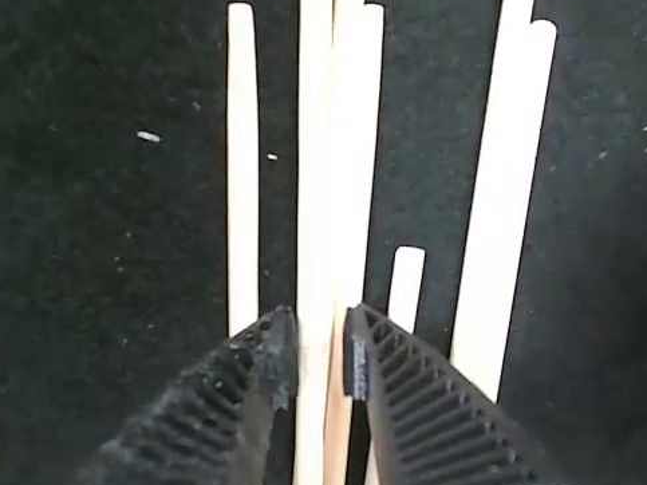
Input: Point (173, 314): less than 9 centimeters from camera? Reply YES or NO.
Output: NO
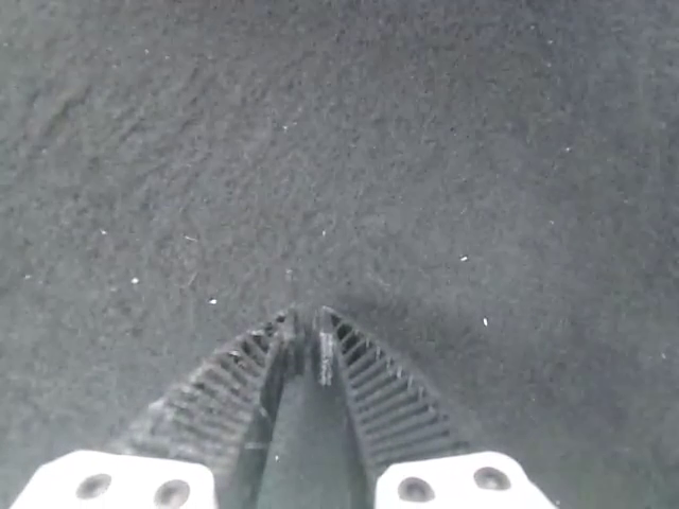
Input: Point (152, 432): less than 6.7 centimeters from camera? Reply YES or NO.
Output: NO
